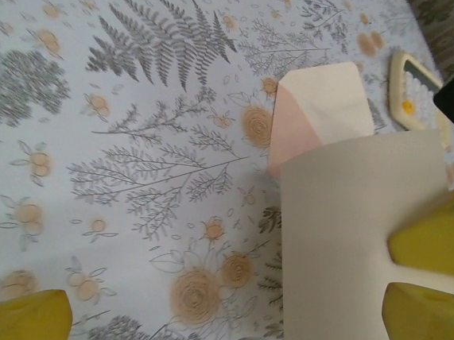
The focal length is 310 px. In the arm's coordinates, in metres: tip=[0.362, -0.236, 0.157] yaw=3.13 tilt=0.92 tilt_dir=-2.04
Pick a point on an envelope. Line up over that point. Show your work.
Envelope: pixel (315, 113)
Where the gripper would land: (122, 301)
Error right in the image: about 0.199 m
Error up in the image: about 0.202 m
Image right, in the arm's axes = (cos(yaw), sin(yaw)) = (cos(3.13), sin(3.13)) = (-1.000, 0.012)
Image up, in the arm's axes = (-sin(yaw), cos(yaw)) = (-0.012, -1.000)
Move = error right * image right + error up * image up = 0.199 * (-1.000, 0.012) + 0.202 * (-0.012, -1.000) = (-0.201, -0.200) m
New position = tip + move = (0.362, -0.236) + (-0.201, -0.200) = (0.161, -0.436) m
Length of the move = sqrt((-0.201)^2 + (-0.200)^2) = 0.284 m
Lined up to begin with (within 0.02 m)? 0.284 >= 0.02, so no
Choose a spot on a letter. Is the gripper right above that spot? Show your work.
Letter: pixel (351, 268)
Where the gripper would land: (122, 301)
Error right in the image: about 0.095 m
Error up in the image: about 0.016 m
Image right, in the arm's axes = (cos(yaw), sin(yaw)) = (cos(3.13), sin(3.13)) = (-1.000, 0.012)
Image up, in the arm's axes = (-sin(yaw), cos(yaw)) = (-0.012, -1.000)
Move = error right * image right + error up * image up = 0.095 * (-1.000, 0.012) + 0.016 * (-0.012, -1.000) = (-0.095, -0.015) m
New position = tip + move = (0.362, -0.236) + (-0.095, -0.015) = (0.267, -0.251) m
Length of the move = sqrt((-0.095)^2 + (-0.015)^2) = 0.096 m
Lined up (within 0.02 m)? 0.096 >= 0.02, so no
